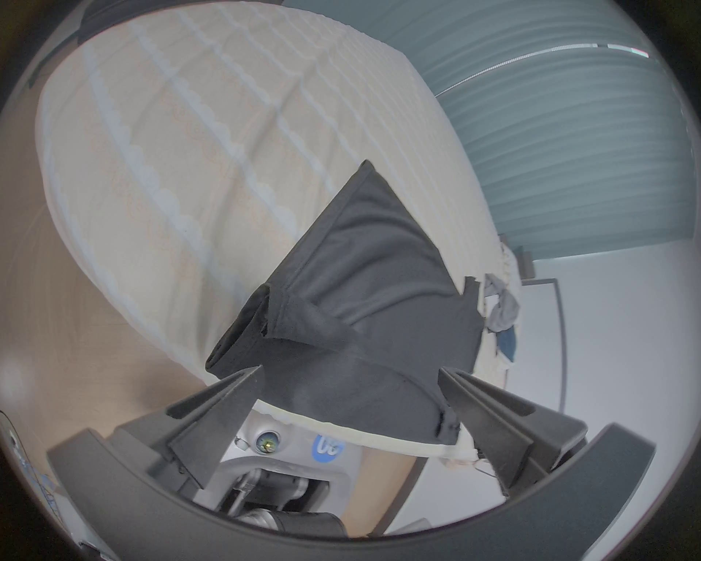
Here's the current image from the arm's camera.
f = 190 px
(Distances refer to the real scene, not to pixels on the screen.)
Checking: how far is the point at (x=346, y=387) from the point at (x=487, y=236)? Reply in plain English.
My estimate is 106.4cm.
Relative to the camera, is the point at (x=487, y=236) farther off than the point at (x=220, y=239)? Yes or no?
yes
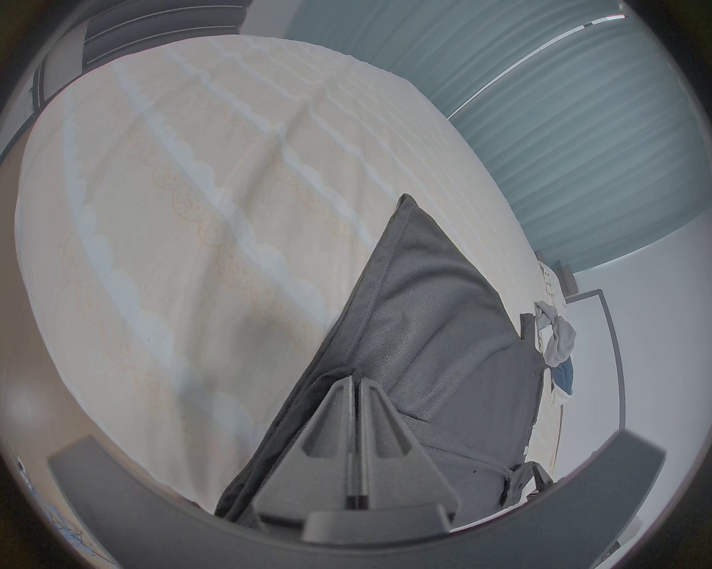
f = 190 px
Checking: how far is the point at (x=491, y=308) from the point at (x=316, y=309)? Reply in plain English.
My estimate is 24.2cm.
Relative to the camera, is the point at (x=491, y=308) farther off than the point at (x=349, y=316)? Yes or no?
yes
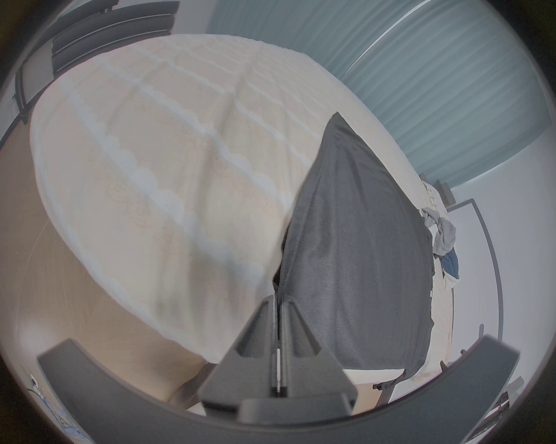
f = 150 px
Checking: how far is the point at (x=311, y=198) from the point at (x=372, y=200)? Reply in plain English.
My estimate is 16.5cm.
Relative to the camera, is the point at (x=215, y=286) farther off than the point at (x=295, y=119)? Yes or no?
no
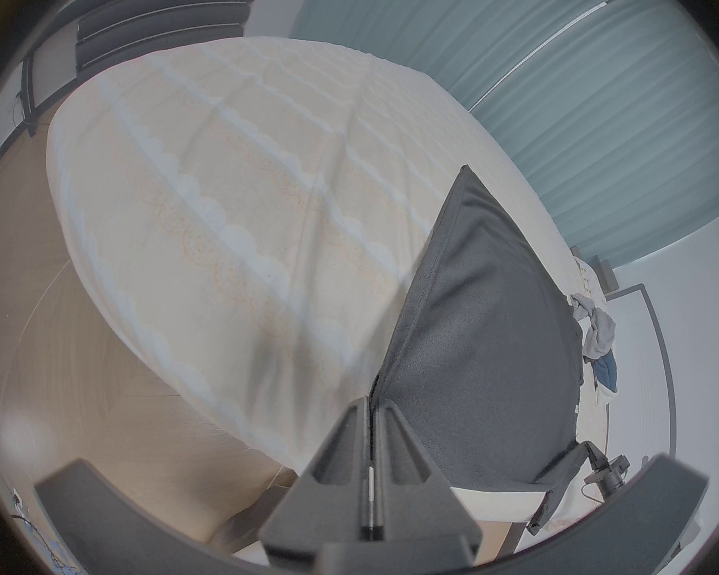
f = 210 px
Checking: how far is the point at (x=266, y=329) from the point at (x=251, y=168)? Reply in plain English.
My estimate is 11.6cm.
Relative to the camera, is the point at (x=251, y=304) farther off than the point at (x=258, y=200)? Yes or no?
no
